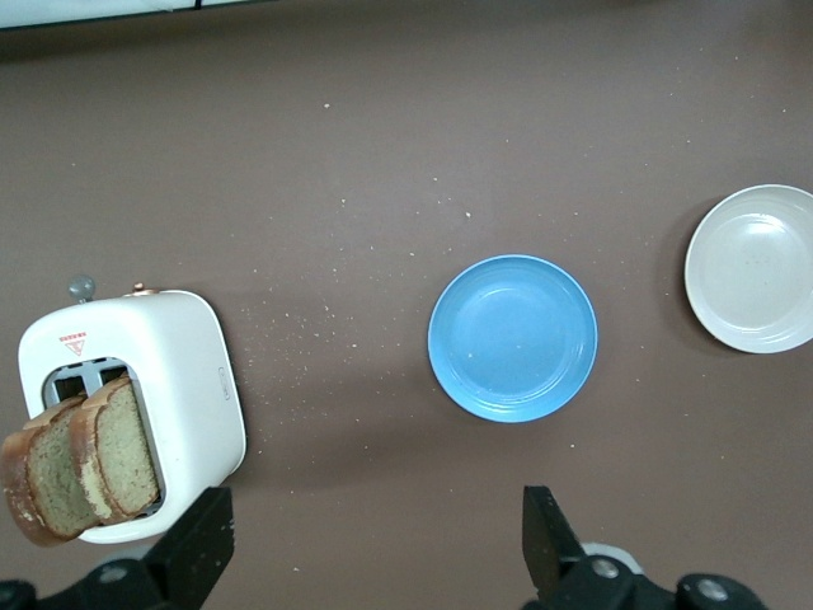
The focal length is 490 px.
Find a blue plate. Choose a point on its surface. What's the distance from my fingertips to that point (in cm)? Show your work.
Where the fingertips would meet: pixel (379, 496), depth ≈ 16.4 cm
Blue plate: pixel (512, 324), depth ≈ 58.7 cm
Forward = object depth - fingertip depth = 58.7 - 16.4 = 42.3 cm
Right of the fingertips ≈ 13.2 cm
Down from the fingertips ≈ -4.6 cm
Total distance = sqrt(forward^2 + right^2 + down^2) = sqrt(42.3^2 + 13.2^2 + (-4.6)^2) = 44.5 cm
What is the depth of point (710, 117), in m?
0.58
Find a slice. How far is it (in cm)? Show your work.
Pixel: (52, 511)
Opposite edges: (40, 413), (55, 544)
Size in the image = sqrt((55 - 40)^2 + (544 - 413)^2) = 132 px
Physical size ≈ 10.5 cm
Distance = focal length * physical size / size in the image = 490 * 10.5 / 132 = 39.0 cm
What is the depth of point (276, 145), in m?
0.57
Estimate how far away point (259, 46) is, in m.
0.56
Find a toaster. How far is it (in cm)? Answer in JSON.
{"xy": [156, 336], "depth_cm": 44.6}
